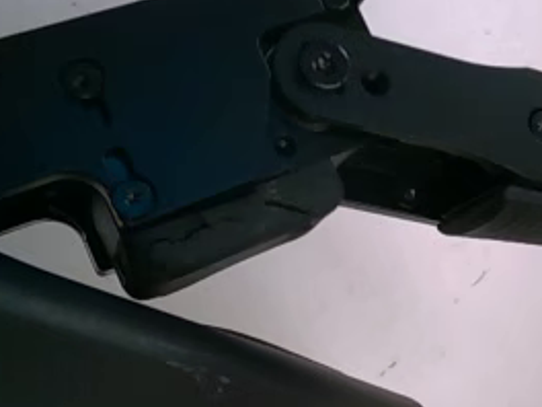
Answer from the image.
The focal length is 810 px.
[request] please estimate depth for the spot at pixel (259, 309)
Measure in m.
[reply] 0.261 m
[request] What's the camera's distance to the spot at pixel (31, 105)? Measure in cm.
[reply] 7.9 cm
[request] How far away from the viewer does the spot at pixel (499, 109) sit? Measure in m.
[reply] 0.092 m
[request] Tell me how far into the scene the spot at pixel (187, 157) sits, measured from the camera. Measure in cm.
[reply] 8.2 cm
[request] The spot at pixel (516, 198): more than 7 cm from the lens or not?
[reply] yes
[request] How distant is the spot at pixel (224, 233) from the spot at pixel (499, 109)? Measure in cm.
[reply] 3.5 cm
